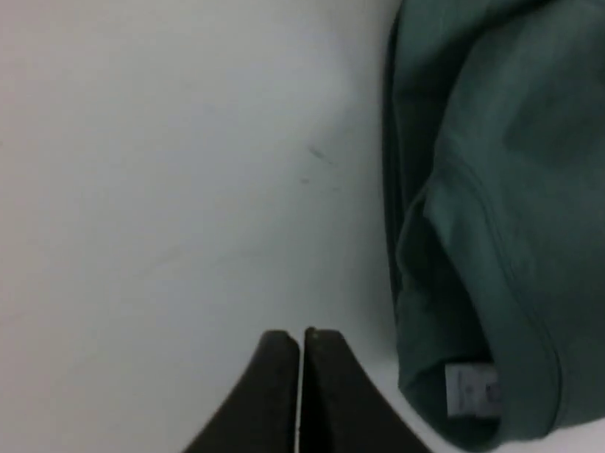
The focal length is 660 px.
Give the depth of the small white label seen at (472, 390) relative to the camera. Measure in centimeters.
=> Approximately 26.1 centimeters
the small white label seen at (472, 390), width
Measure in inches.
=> Approximately 0.8 inches
